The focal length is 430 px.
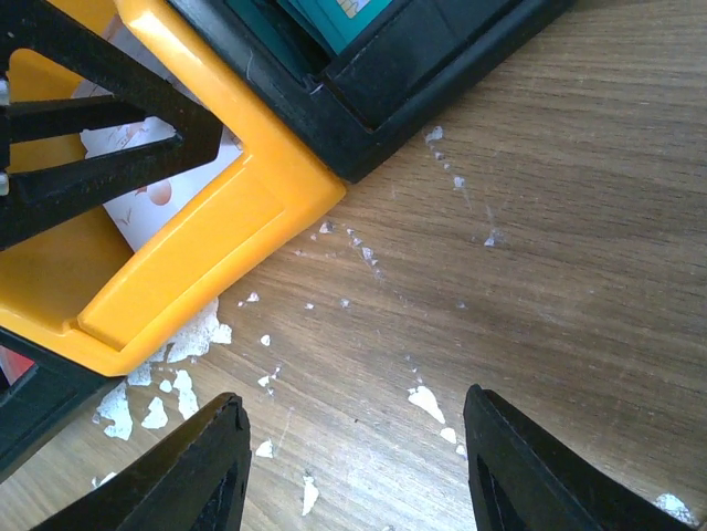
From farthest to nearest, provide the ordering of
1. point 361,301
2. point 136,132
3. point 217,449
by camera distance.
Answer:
point 136,132 > point 361,301 > point 217,449

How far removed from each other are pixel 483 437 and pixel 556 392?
0.044 meters

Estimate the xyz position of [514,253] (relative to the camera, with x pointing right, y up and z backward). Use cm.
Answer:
(4.7, 0.4, -12.8)

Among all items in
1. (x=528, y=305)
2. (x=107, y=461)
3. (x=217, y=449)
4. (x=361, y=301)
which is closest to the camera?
(x=217, y=449)

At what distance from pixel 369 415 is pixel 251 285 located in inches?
2.76

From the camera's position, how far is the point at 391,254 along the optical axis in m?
0.147

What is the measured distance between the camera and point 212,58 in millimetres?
108

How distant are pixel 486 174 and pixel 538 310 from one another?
0.144 feet

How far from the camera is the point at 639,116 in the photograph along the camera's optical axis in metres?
0.115

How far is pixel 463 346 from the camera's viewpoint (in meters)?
0.133

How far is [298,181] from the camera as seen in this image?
122mm

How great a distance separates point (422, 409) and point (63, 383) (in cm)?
13.6

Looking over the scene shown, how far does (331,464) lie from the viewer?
153 millimetres

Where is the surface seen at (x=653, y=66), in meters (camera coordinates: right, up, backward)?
(0.079, 0.053, -0.114)

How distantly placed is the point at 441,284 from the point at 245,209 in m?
0.065

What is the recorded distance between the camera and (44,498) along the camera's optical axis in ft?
0.789

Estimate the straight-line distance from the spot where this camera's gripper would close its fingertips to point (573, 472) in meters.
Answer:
0.047

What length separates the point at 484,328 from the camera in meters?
0.131

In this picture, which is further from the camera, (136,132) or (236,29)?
(136,132)

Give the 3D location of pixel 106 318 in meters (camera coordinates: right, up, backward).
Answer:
(-0.086, -0.017, -0.148)

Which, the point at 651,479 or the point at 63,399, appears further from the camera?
the point at 63,399

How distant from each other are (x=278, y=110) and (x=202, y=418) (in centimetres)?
7.7

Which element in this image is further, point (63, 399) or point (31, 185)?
point (63, 399)

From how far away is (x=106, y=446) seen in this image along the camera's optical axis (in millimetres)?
216

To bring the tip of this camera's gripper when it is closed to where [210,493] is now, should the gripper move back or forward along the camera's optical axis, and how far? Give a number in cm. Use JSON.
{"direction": "back", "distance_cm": 1.7}

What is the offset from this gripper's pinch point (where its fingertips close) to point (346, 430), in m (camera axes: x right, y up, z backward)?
(-0.004, -0.024, -0.056)

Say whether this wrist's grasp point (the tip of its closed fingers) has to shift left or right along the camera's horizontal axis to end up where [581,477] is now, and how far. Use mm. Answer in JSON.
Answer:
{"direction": "right", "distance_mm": 30}
